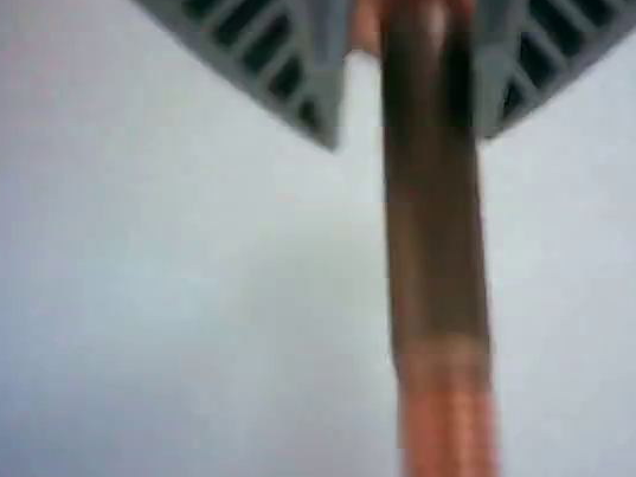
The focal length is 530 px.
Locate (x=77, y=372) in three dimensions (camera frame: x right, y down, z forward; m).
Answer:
(-0.087, 0.048, 0.189)

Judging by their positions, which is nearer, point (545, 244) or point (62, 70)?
point (62, 70)

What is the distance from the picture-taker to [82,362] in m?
0.188

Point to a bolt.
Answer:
(431, 264)

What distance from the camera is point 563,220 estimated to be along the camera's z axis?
21.0cm

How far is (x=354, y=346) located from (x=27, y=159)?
134mm

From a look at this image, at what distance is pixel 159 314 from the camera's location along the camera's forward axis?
0.615 feet

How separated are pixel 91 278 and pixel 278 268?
0.063 metres

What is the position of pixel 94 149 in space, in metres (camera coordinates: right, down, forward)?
(-0.067, -0.027, 0.159)

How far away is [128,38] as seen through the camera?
0.148 metres

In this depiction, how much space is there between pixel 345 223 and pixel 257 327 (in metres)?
0.051

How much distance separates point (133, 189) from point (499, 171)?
0.126m

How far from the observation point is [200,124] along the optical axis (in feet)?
0.536

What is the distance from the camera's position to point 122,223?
0.170 meters

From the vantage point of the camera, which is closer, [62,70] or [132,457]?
[62,70]

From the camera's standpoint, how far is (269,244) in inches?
7.32

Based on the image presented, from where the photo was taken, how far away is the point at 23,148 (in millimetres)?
154
